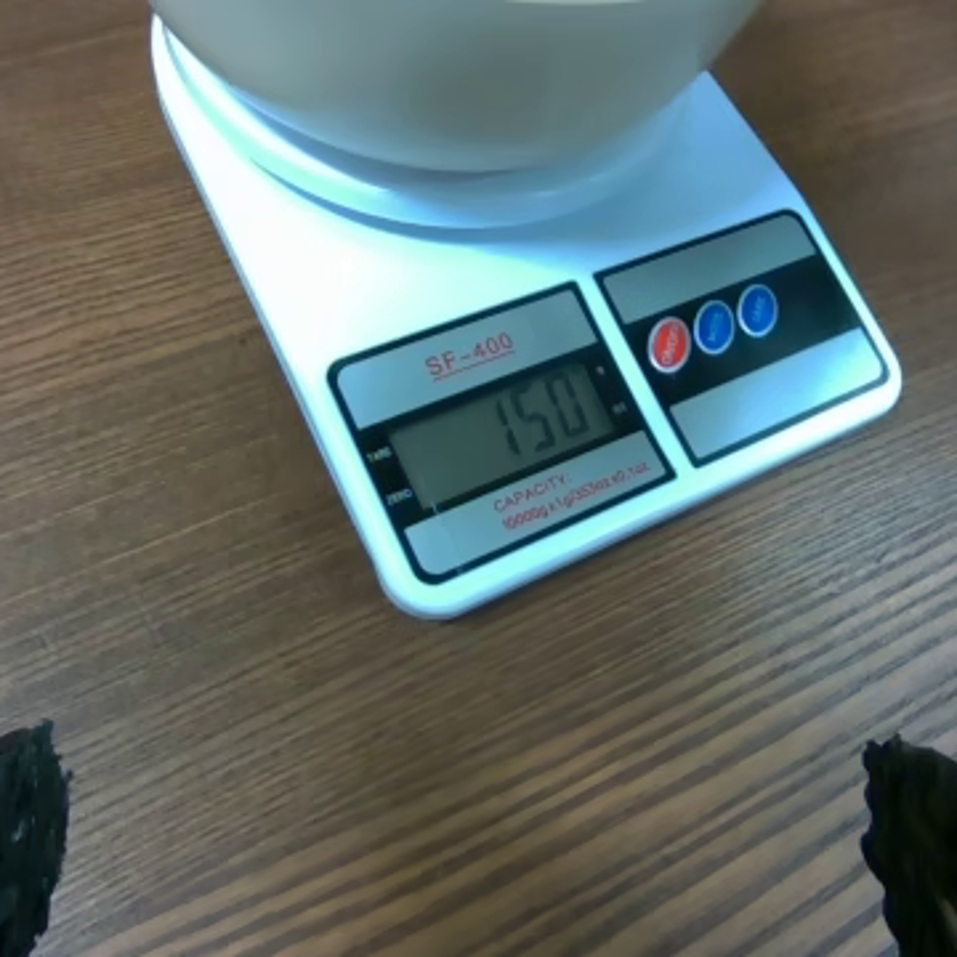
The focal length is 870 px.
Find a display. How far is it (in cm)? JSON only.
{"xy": [511, 429], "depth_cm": 20.0}
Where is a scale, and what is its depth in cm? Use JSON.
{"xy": [575, 336], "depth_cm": 21.1}
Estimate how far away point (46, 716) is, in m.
0.177
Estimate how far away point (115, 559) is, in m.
0.192
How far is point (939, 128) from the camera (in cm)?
30.0
